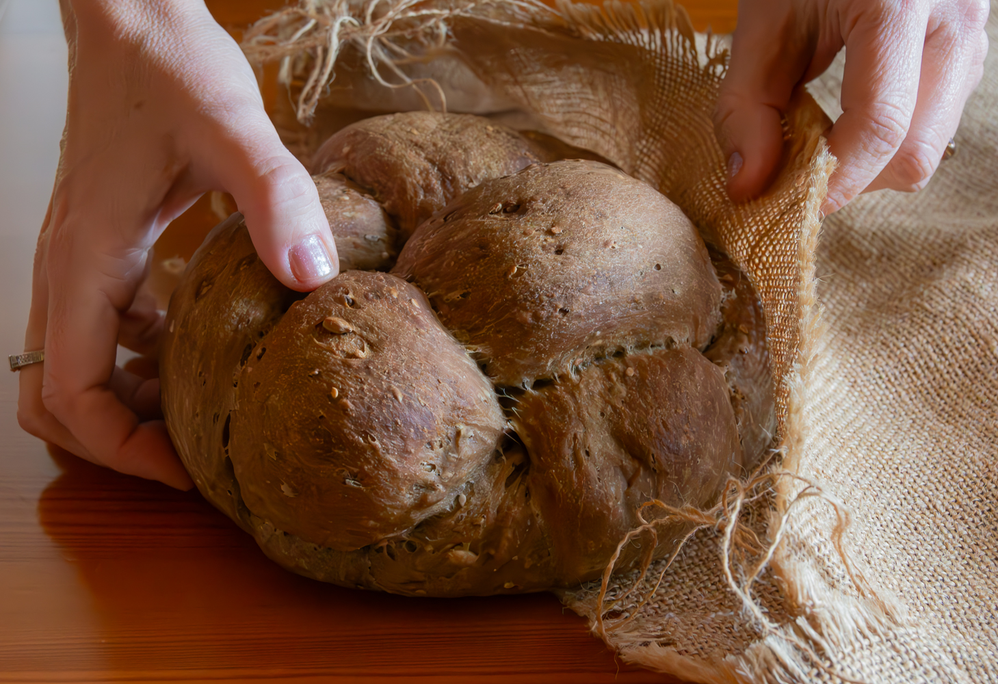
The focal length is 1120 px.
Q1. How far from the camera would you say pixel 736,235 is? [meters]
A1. Maybe 0.472 meters.

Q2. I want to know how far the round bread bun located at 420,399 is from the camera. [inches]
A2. 15.1 inches.

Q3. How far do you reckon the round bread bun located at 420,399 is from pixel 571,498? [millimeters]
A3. Around 67 millimeters, point to point.

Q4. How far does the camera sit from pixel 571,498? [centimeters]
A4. The depth is 40.1 centimeters.

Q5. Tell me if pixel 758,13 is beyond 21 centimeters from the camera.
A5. yes

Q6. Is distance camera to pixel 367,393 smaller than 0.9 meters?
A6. yes

